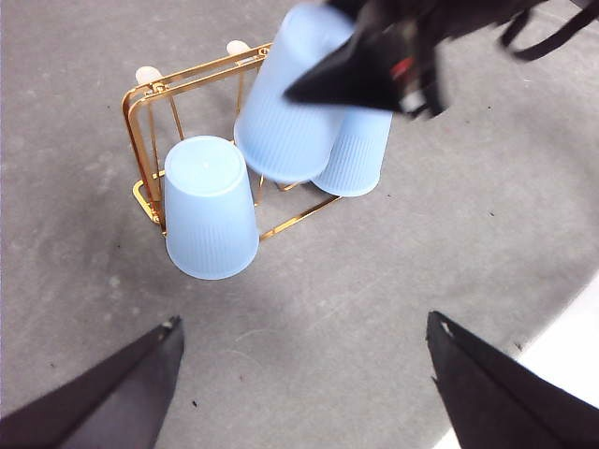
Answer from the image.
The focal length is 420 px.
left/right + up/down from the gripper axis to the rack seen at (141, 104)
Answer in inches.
4.6 left, then 1.8 up
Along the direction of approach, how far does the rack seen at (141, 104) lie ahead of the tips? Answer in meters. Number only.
0.208
